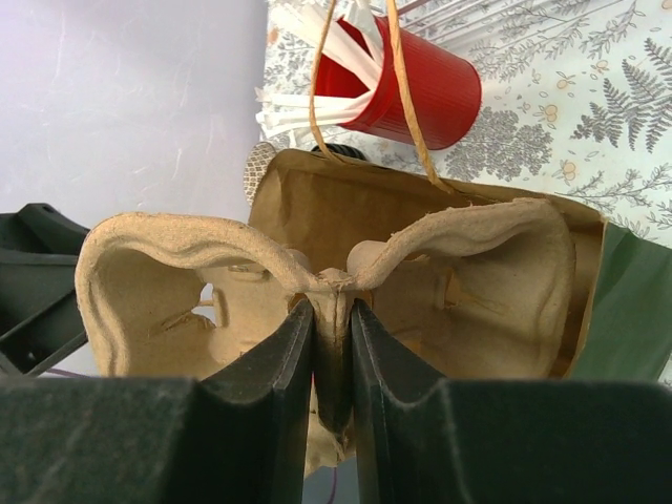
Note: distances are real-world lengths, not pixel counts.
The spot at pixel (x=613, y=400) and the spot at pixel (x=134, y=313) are 16.9cm apart.
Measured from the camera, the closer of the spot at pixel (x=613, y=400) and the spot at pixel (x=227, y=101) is the spot at pixel (x=613, y=400).
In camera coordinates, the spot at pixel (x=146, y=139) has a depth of 71.8cm.
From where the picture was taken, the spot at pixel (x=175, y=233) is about 13.4cm away.
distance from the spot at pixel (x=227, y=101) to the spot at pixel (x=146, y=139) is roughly 17.3cm
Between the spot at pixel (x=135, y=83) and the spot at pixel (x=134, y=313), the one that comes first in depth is the spot at pixel (x=134, y=313).
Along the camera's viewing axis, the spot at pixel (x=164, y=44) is 71.1cm out.
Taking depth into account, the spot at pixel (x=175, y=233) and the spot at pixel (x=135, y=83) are 69.2cm apart.
